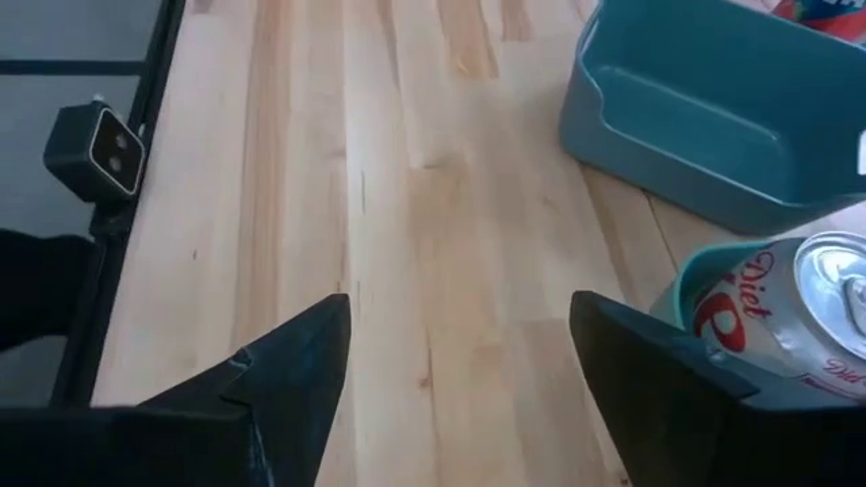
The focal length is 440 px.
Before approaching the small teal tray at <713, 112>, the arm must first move 228 mm right and 29 mm up.
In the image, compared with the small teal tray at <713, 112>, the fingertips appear lower.
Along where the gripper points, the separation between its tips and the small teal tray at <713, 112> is 291 mm.
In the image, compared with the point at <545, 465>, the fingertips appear higher.
